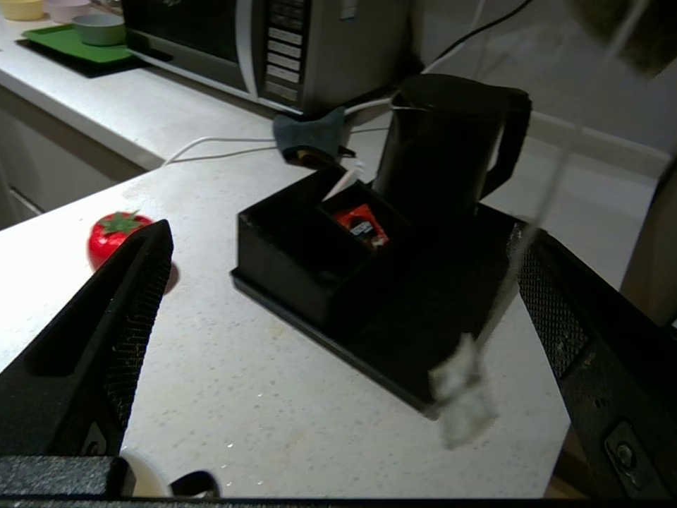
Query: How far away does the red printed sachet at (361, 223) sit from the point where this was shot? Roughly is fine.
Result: 51 cm.
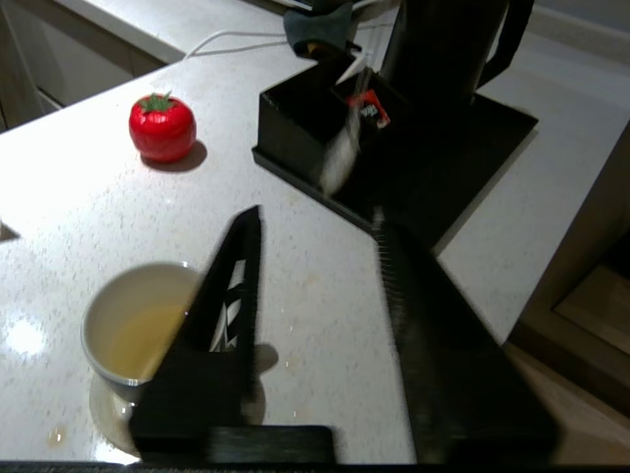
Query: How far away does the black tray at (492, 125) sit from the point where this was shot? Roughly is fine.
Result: 63 cm.
